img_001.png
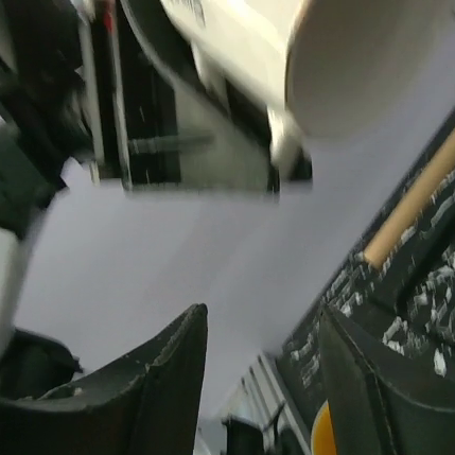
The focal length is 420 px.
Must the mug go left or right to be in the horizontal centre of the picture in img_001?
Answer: left
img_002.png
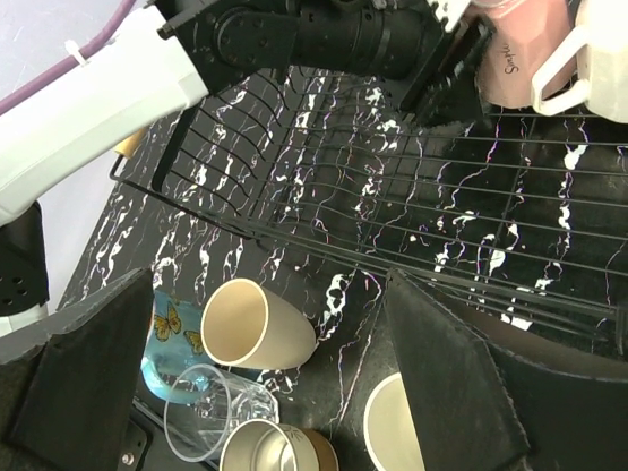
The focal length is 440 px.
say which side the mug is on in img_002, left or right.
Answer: left
